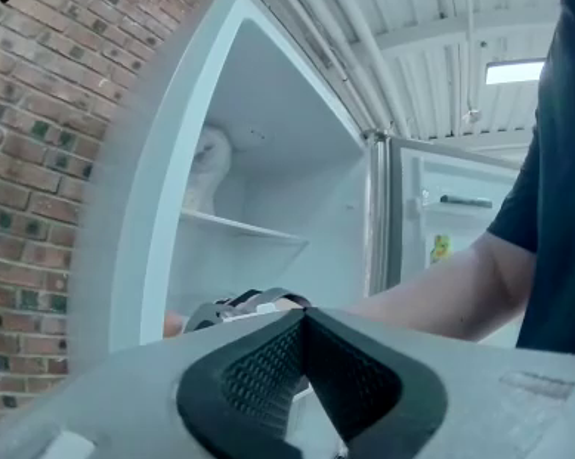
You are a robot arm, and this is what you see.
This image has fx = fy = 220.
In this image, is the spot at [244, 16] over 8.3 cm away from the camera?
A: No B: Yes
B
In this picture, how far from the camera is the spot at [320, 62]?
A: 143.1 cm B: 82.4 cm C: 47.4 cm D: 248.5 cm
A
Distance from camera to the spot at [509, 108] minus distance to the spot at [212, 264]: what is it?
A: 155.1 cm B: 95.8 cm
B
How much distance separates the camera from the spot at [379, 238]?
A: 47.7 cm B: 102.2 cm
A
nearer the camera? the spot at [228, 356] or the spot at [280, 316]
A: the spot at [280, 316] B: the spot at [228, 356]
B
